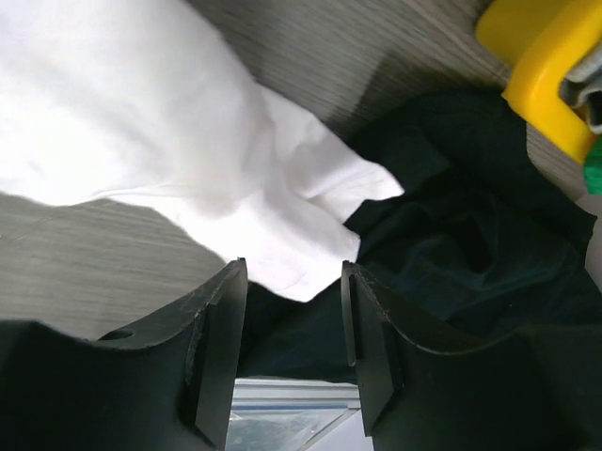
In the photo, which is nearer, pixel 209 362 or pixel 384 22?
pixel 209 362

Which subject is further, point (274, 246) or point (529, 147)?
point (529, 147)

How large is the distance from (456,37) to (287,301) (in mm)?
178

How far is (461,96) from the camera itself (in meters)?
0.169

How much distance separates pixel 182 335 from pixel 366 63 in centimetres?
14.7

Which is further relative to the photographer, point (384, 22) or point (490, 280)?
point (490, 280)

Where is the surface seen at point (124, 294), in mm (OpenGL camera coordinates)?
(-116, -45, -239)

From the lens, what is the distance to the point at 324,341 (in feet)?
0.877

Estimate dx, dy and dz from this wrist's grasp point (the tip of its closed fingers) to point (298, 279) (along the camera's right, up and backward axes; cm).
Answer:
(0.1, -1.2, -5.6)

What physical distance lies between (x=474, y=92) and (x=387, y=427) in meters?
0.157

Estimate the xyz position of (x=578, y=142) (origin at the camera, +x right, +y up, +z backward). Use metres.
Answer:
(0.110, 0.033, -0.146)

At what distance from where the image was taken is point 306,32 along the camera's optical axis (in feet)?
0.505

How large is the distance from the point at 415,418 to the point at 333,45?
148 mm

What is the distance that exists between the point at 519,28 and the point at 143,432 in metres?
0.178

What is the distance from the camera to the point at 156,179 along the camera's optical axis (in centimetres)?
14.0

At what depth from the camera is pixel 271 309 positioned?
253 mm

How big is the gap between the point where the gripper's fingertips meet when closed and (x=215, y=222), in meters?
0.041

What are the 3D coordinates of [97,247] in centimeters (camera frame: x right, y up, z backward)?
(-11.6, -1.3, -20.7)

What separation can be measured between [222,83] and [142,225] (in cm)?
10.7

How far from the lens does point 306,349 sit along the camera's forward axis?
0.884 ft

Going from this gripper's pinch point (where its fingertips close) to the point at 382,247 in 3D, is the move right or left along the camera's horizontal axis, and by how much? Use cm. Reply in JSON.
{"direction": "right", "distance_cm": 4.9}

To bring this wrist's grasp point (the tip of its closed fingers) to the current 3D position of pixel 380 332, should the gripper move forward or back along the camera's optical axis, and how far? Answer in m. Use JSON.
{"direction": "back", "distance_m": 0.064}

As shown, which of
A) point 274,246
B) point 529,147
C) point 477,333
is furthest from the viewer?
point 477,333

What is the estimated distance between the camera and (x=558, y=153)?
24.2 centimetres

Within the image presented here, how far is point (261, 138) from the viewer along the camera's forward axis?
0.489 feet

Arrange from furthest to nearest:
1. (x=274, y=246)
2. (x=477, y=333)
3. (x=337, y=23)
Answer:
(x=477, y=333), (x=274, y=246), (x=337, y=23)

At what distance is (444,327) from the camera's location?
80 millimetres
